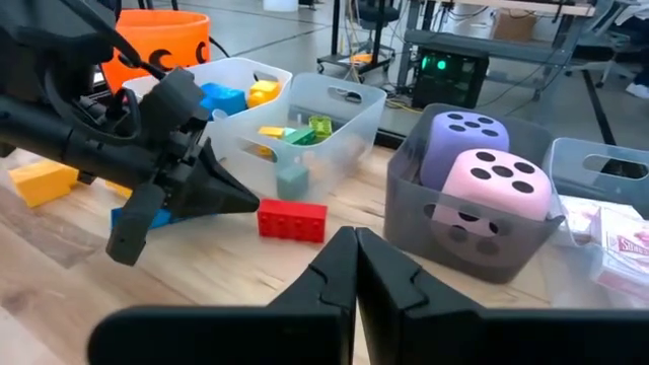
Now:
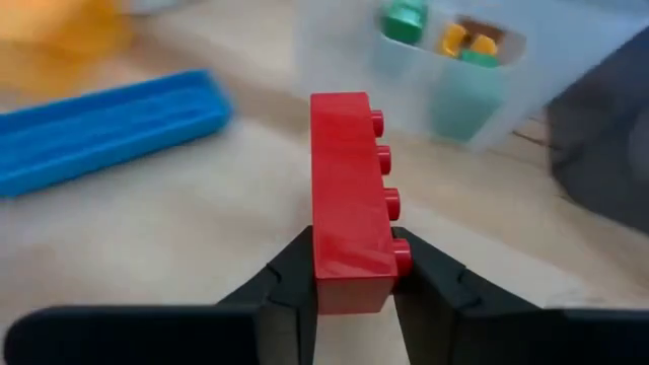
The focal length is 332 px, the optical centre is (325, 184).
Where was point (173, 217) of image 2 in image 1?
[191, 242]
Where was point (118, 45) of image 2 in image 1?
hidden
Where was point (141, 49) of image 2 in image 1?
hidden
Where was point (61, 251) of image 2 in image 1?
[147, 251]
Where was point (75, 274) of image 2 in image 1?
[151, 258]
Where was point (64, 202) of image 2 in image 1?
[152, 236]
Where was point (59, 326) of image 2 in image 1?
on the gripper
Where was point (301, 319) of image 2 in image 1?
on the gripper
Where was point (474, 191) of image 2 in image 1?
hidden
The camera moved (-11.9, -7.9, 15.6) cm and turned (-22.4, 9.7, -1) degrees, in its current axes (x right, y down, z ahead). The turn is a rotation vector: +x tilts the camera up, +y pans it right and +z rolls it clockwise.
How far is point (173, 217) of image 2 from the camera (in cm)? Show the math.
In image 1: (191, 242)
Lens distortion: small
With the camera's turn undone = (191, 242) rotated by (22.4, -9.7, 1) degrees = (118, 106)
Disparity in y = 106 − 217 = -111 px
Pixels from centre = 106 − 184 = -78 px
Depth = (focal length × move down − pixels from centre × move ahead) ÷ disparity = (332 × (-7.9) − (-78) × 15.6) ÷ (-111) = (-2622.8 − (-1216.8)) ÷ (-111) = -1406 ÷ (-111) = 12.7 cm
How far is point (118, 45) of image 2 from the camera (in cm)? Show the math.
In image 1: hidden, so can't triangulate
Depth by eye ≈ 17.5 cm
